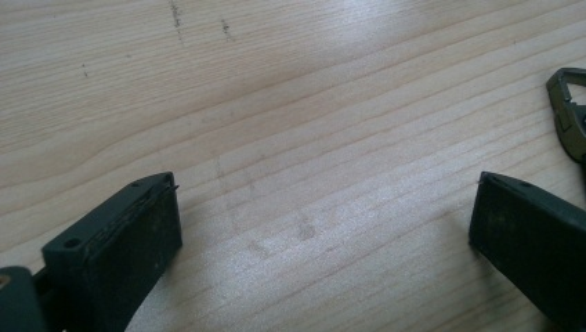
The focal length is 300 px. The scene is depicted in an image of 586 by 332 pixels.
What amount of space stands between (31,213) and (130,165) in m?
0.035

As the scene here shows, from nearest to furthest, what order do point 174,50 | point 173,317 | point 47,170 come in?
point 173,317 → point 47,170 → point 174,50

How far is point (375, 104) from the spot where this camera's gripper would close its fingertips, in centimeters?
4.0

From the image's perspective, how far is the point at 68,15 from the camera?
14.4 cm

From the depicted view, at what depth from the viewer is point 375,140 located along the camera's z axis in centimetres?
11.1

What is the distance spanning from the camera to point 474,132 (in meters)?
0.113

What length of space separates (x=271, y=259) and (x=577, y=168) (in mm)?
112

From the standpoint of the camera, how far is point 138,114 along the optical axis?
0.118 metres

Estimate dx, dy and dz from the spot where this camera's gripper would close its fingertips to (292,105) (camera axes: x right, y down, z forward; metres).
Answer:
(-0.010, -0.031, 0.005)

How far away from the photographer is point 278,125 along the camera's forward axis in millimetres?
115

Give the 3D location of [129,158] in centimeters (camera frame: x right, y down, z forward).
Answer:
(-6.0, -0.3, 10.9)

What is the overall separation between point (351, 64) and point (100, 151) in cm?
10.5

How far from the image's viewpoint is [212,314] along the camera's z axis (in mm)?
86

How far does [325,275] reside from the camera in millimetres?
91

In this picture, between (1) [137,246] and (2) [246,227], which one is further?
(2) [246,227]

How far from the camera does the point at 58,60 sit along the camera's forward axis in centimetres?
13.1

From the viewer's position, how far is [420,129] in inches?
4.47

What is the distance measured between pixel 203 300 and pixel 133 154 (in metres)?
0.059

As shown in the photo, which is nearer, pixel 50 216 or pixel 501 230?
pixel 501 230

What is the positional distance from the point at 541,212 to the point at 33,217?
145 mm

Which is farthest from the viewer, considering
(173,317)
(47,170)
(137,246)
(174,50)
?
(174,50)

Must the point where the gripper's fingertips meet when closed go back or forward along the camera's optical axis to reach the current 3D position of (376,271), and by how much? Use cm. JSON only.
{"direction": "back", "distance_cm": 2.3}

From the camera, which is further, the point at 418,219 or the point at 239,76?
the point at 239,76

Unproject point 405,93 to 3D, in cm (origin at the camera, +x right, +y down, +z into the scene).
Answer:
(4.6, -3.0, 12.1)

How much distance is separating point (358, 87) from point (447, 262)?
72 mm

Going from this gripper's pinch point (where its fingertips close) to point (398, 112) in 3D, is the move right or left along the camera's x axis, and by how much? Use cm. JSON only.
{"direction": "right", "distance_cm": 3.2}

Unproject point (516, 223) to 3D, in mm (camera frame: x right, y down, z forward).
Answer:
(53, 13, 70)
